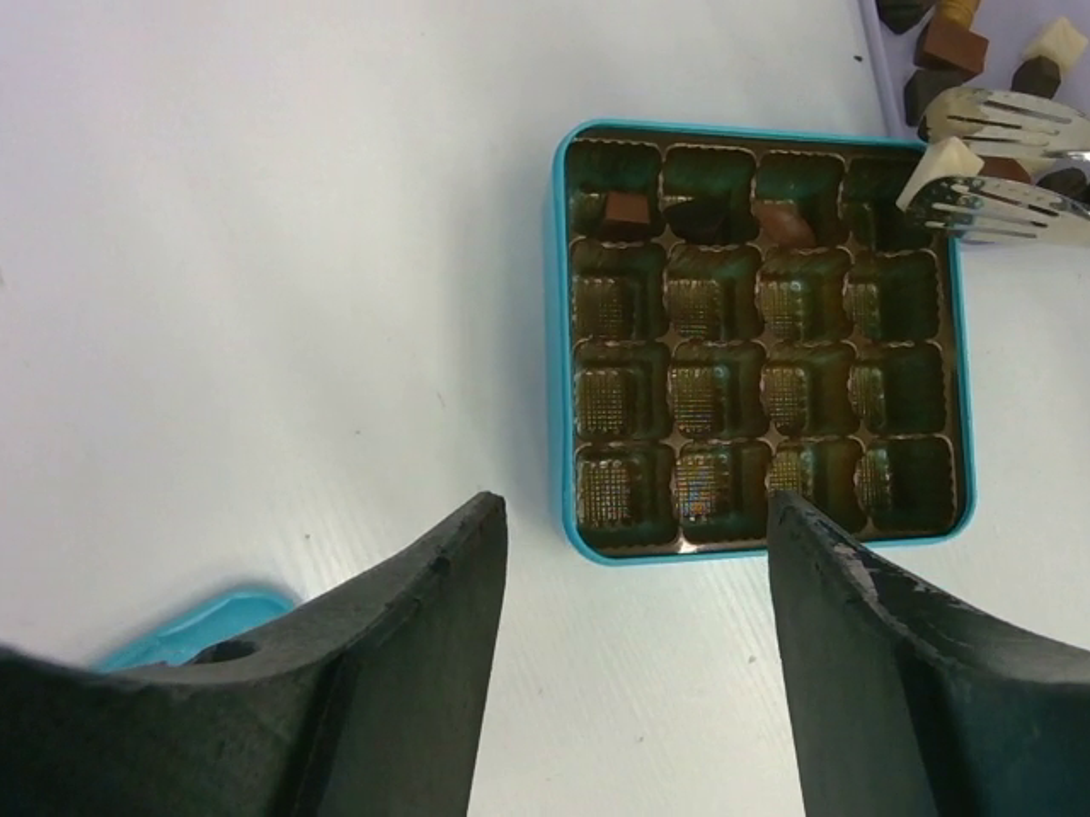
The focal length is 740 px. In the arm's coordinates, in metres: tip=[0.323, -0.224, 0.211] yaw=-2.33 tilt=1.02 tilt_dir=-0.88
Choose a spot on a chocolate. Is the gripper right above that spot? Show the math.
Chocolate: at (951, 50)
Going straight down, the gripper lands at: (569, 502)
Offset right in the picture ~ 0.203 m
Offset up in the picture ~ 0.237 m
Picture right, in the arm's axes = (cos(yaw), sin(yaw)) = (cos(-2.33), sin(-2.33)) = (-0.688, -0.725)
Picture up, in the arm's axes = (-sin(yaw), cos(yaw)) = (0.725, -0.688)
Move = offset right * picture right + offset up * picture up = 0.203 * (-0.688, -0.725) + 0.237 * (0.725, -0.688) = (0.032, -0.310) m
Target = tip + move = (0.323, -0.224) + (0.032, -0.310) = (0.355, -0.534) m
Length of the move = sqrt(0.032**2 + (-0.310)**2) = 0.312 m
Lined up (within 0.02 m)? 0.312 >= 0.02, so no
